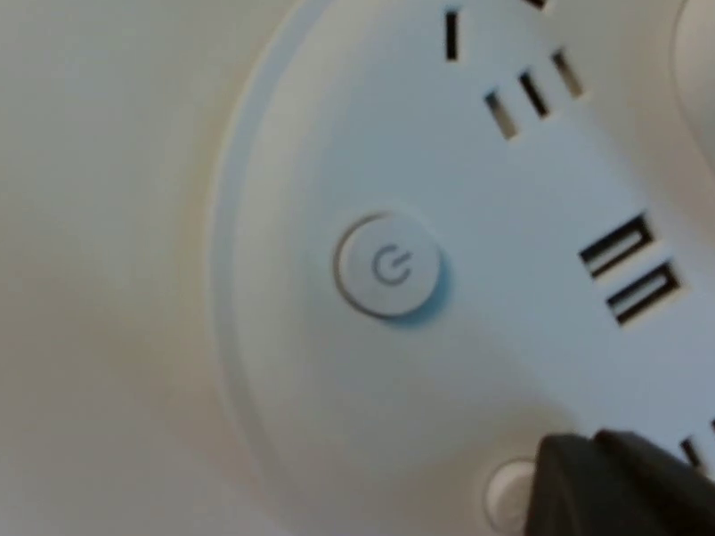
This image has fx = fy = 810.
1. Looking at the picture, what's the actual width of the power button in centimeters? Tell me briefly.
Approximately 1.5 centimeters.
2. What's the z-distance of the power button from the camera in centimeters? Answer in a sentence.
Its depth is about 11.5 centimeters.
